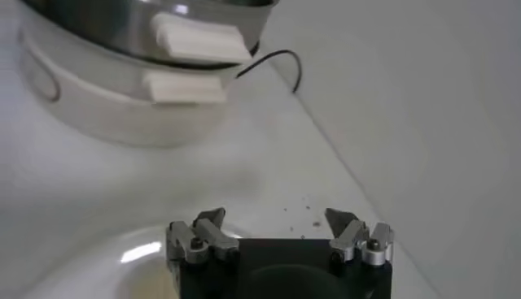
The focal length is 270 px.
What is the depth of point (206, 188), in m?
0.373
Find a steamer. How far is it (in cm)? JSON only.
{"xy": [122, 74], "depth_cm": 26.3}
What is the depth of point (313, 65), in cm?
60.4
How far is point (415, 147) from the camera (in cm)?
43.5
